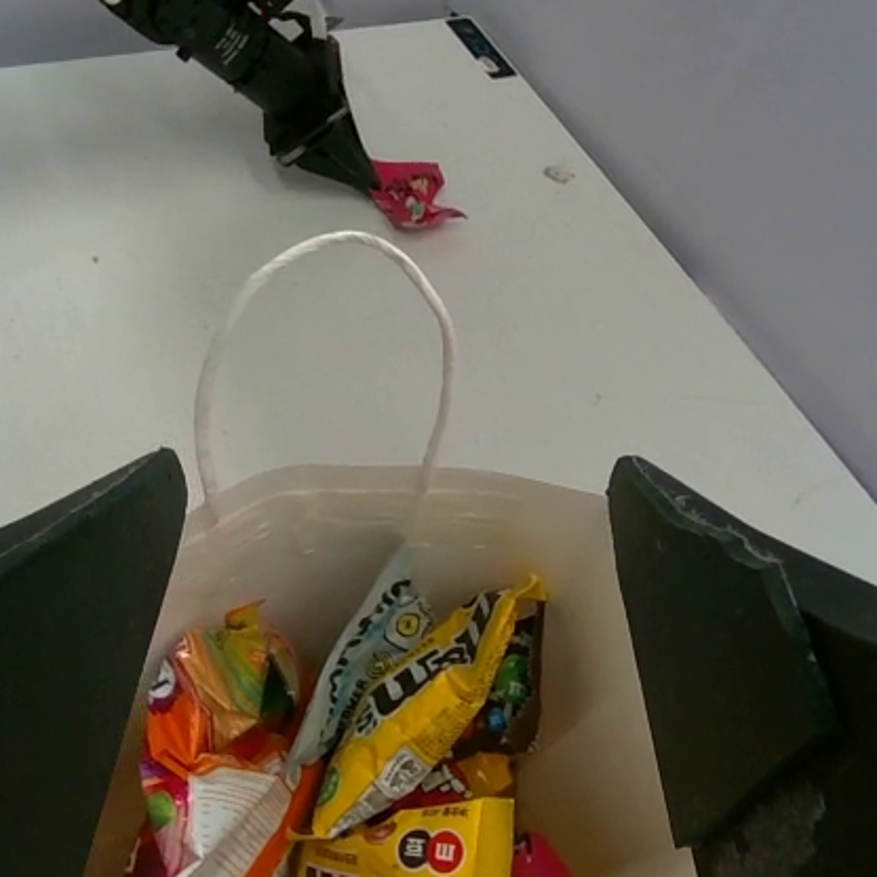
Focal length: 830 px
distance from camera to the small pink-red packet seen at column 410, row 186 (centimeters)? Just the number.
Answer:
73.0
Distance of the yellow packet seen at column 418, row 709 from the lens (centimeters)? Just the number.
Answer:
30.7
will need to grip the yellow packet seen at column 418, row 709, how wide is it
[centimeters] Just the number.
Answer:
3.7
